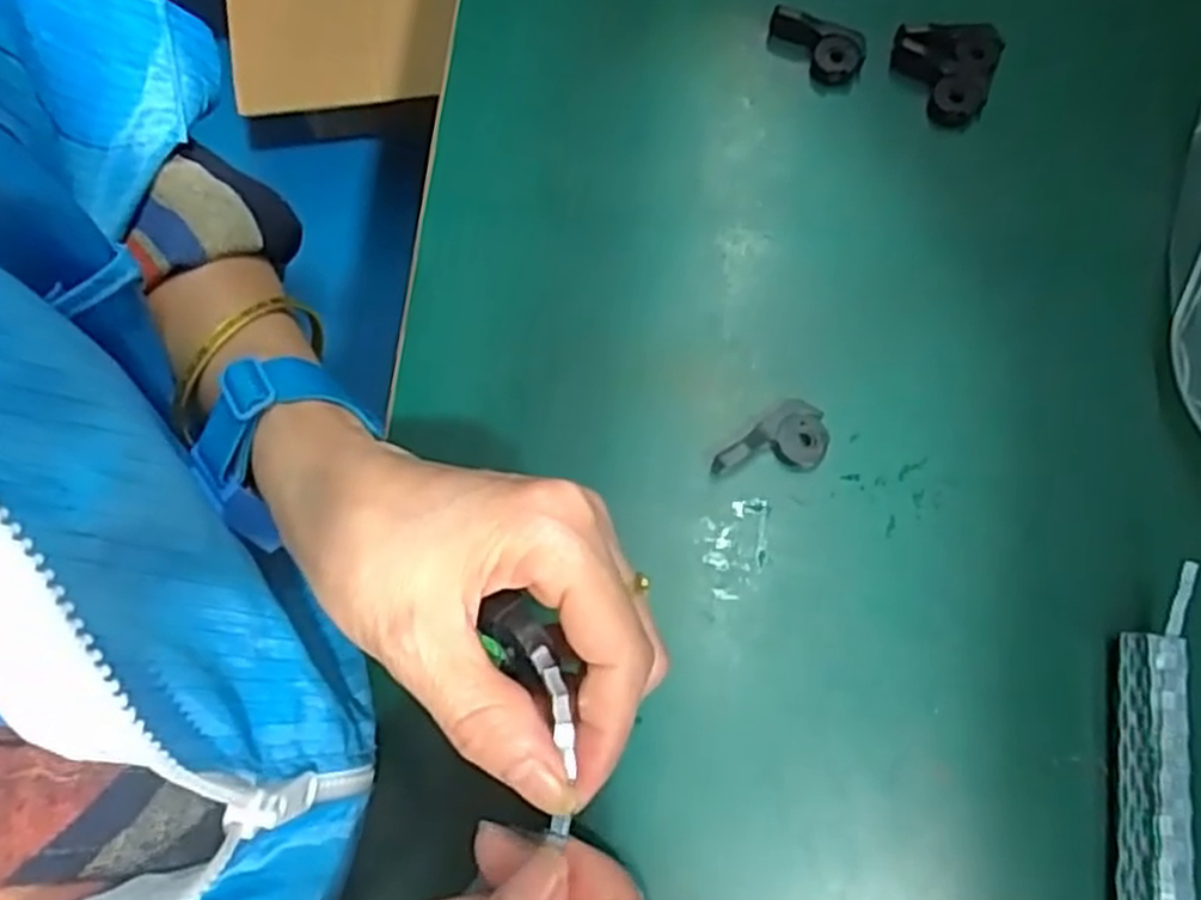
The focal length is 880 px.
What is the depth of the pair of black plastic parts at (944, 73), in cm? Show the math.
Edge pixels: (890, 53), (1002, 53)
True span ≈ 5.0 cm
Span in the image = 1002 - 890 = 112 px
Depth = focal length × true span / span in the image = 880 × 5.0 / 112 = 39.3 cm
